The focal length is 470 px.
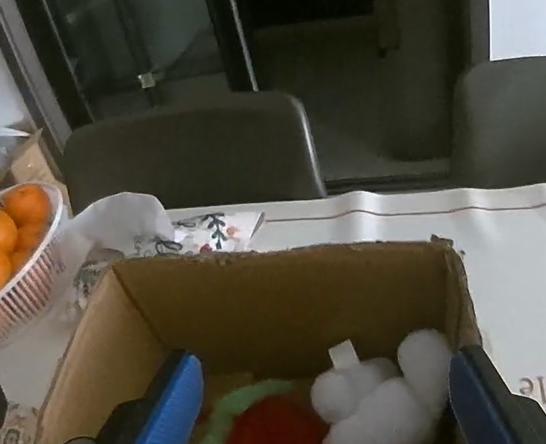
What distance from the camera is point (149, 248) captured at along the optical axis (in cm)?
45.2

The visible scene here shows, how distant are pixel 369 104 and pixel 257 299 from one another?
74.45 inches

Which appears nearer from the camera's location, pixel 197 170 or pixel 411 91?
pixel 197 170

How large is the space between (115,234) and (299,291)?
0.818ft

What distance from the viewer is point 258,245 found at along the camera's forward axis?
51.3 centimetres

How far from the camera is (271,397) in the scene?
309 millimetres

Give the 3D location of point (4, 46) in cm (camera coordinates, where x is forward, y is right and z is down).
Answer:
(137.1, -96.4, -61.4)

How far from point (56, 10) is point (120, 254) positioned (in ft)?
4.44

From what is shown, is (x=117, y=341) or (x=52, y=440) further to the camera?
(x=117, y=341)

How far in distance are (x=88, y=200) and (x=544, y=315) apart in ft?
1.95

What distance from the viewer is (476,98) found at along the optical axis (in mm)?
504

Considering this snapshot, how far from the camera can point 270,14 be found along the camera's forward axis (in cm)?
296.2

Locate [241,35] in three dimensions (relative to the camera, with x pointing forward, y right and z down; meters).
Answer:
(1.363, -0.105, -0.572)

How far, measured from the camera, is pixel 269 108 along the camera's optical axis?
1.761 ft

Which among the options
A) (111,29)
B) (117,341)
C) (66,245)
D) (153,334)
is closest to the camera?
(117,341)

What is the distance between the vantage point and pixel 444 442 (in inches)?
10.24

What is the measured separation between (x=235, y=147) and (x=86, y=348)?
341 millimetres

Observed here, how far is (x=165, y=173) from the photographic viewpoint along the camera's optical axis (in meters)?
0.60

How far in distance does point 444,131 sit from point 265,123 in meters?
1.24

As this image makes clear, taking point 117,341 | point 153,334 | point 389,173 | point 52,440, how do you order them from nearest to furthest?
1. point 52,440
2. point 117,341
3. point 153,334
4. point 389,173

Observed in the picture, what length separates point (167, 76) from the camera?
4.999ft

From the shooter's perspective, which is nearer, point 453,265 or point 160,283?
point 453,265

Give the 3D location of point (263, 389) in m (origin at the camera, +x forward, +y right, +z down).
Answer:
(0.313, -0.008, 0.117)
